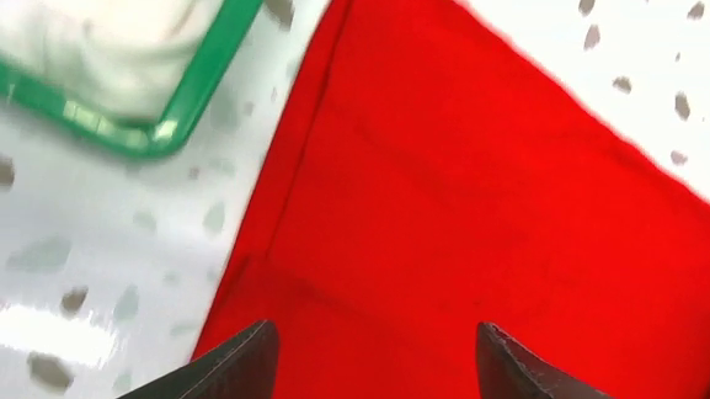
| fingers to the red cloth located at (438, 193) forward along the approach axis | 13 cm |
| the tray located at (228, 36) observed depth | 17 cm |
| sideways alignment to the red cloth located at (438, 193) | right by 3 cm |
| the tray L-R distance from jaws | left by 5 cm |
